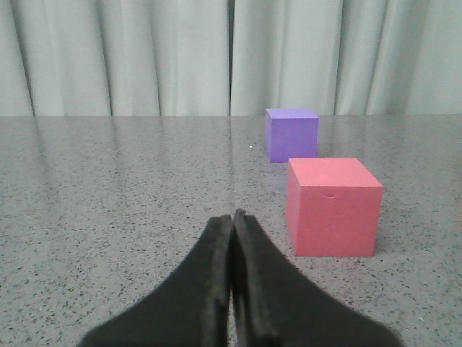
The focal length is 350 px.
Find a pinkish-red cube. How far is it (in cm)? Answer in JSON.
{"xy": [334, 194], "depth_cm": 25.7}
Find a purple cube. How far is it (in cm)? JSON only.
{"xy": [291, 126], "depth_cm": 45.0}
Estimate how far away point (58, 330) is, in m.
0.210
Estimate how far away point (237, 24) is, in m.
0.660
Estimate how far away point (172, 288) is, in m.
0.073
